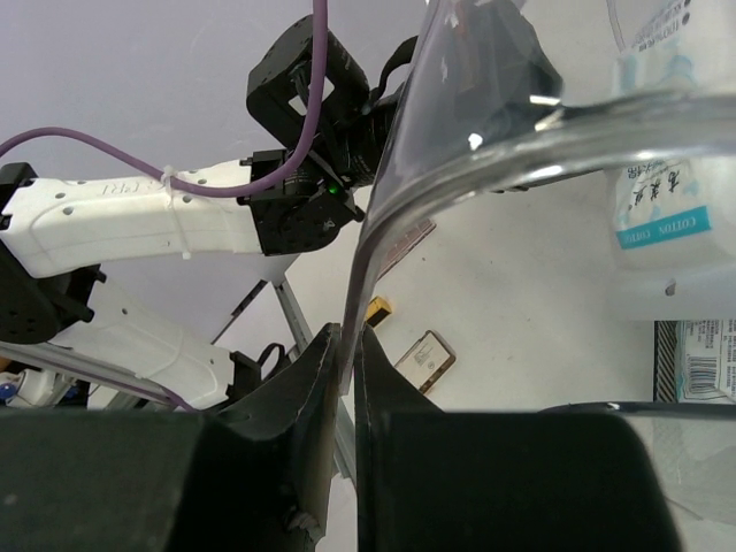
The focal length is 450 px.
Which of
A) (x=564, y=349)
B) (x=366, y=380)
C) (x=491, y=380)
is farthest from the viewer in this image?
(x=491, y=380)

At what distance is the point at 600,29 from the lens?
1.902ft

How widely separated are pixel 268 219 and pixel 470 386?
286 millimetres

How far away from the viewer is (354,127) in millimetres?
306

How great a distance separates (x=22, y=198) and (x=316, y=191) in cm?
21.9

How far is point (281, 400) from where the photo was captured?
83 millimetres

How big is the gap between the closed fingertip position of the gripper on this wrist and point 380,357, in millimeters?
40

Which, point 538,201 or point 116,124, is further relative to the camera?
point 116,124

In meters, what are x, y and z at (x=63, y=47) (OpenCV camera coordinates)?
(-0.383, -0.296, 0.561)

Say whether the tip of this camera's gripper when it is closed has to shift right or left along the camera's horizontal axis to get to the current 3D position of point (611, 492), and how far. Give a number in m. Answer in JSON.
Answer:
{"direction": "right", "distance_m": 0.023}

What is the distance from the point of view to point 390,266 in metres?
0.661

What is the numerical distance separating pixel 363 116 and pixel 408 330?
1.093 feet

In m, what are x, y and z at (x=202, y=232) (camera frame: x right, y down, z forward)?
(-0.128, -0.039, 0.349)

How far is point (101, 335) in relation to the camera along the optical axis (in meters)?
0.421

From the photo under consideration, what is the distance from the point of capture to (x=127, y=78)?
60.6 centimetres

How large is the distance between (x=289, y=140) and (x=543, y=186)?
0.353m

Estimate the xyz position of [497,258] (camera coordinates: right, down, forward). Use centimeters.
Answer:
(15.4, -3.0, 53.9)

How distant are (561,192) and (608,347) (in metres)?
0.197

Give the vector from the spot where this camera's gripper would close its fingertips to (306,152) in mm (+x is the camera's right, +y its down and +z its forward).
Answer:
(-35, -104, 151)

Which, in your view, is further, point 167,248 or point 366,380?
point 167,248

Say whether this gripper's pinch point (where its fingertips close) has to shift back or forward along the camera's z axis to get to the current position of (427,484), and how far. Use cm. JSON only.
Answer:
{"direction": "back", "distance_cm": 11.4}

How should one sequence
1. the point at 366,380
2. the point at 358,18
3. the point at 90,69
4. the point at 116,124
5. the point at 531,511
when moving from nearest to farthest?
the point at 531,511 < the point at 366,380 < the point at 90,69 < the point at 116,124 < the point at 358,18

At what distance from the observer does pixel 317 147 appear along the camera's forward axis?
31.5cm

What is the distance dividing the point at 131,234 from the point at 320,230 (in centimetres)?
14.3

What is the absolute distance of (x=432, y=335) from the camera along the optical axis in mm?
538

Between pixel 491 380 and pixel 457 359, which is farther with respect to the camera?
pixel 457 359

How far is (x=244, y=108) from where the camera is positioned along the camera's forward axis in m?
0.689
